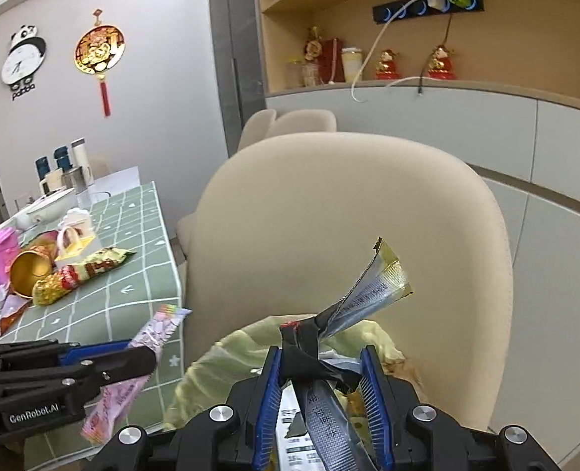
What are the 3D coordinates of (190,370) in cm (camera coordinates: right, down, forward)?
(-9.6, 12.2, 25.7)

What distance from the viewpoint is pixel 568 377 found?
432mm

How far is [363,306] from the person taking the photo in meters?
0.12

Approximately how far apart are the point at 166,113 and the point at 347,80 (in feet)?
4.55

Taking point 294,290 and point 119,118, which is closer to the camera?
point 294,290

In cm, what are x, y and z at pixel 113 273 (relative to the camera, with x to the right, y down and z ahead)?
(-22.1, 4.0, 33.8)

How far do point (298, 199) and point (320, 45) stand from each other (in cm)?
133.6

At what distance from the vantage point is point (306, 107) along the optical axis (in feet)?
3.71

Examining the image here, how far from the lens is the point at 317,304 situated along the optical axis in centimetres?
30.6

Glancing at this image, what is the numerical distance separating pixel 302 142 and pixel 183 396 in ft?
0.91

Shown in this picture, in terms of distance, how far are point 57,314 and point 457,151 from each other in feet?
2.62

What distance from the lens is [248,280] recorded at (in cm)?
34.4

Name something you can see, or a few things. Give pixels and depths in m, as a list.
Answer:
- twisted silver-black foil sachet (346, 451): 0.083 m
- yellow-green lined bin (216, 368): 0.269 m

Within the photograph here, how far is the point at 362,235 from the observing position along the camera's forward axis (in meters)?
0.27

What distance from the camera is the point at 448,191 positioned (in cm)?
22.0

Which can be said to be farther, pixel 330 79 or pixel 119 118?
pixel 119 118

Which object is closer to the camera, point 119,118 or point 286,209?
point 286,209

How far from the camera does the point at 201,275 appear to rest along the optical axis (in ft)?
1.23
